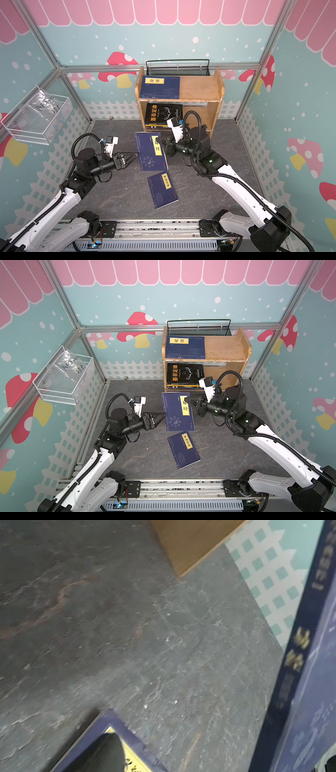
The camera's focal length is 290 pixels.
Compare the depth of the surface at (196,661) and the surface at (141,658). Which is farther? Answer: The surface at (196,661) is the more distant one.
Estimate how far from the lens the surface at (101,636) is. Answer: Roughly 428 millimeters from the viewpoint.
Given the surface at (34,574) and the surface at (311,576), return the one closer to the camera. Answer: Closer: the surface at (311,576)
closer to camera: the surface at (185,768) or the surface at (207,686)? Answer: Should be the surface at (185,768).
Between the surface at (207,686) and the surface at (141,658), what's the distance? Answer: Around 131 millimeters.
